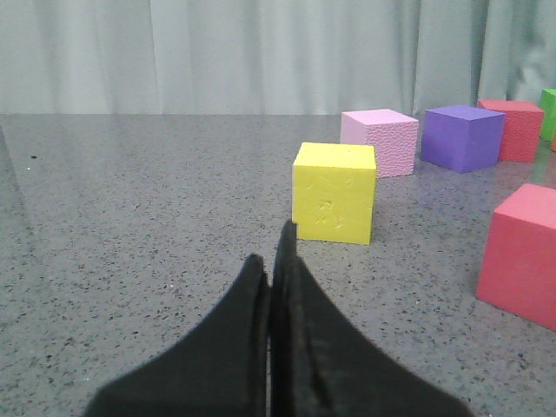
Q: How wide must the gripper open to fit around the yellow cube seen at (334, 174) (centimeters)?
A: 6.0 centimeters
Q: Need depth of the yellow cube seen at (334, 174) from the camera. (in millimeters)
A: 311 millimeters
